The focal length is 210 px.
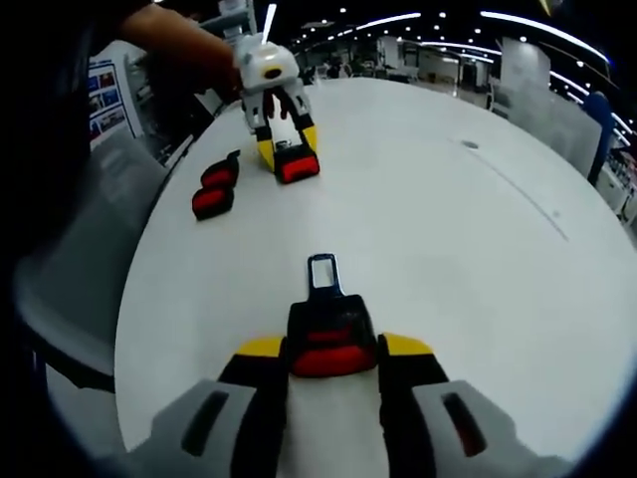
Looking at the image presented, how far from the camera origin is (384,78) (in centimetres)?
401.1

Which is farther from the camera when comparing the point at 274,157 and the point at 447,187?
the point at 274,157

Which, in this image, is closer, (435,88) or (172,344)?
(172,344)

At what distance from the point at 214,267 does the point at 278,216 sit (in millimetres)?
83

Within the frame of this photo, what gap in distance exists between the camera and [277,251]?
7.18 inches

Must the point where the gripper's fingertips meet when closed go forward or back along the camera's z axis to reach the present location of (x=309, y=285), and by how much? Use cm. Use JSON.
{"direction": "forward", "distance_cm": 2.6}

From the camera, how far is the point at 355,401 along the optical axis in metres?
0.099

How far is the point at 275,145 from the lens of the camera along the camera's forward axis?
347 millimetres

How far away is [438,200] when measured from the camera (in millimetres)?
204

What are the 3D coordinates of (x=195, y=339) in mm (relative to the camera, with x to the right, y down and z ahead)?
(-104, 75, 132)

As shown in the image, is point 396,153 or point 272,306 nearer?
point 272,306

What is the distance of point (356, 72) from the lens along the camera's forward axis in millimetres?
3956

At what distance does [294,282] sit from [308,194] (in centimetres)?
11.2

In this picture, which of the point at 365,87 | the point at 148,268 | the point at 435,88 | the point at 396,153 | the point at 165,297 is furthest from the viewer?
the point at 435,88

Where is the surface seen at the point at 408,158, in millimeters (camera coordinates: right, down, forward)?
(119, -124, 270)

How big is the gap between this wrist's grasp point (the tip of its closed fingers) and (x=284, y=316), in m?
0.039

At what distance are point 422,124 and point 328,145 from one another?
24.2cm

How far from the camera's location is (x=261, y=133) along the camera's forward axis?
0.247 m

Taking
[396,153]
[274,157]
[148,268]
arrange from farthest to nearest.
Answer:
[396,153] > [274,157] > [148,268]

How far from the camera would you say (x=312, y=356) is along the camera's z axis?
0.315ft

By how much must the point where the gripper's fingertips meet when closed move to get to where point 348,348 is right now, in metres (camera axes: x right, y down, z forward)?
(0.007, -0.010, -0.029)

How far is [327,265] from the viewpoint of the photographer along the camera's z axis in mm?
164

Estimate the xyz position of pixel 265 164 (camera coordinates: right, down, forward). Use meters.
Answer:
(-0.095, -0.124, 0.301)

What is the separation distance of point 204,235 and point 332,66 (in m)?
5.836

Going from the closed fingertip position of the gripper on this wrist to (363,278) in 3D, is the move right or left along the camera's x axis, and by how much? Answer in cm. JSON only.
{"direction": "right", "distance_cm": 2.4}

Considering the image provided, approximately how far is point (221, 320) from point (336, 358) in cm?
9.9

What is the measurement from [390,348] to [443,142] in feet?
1.225
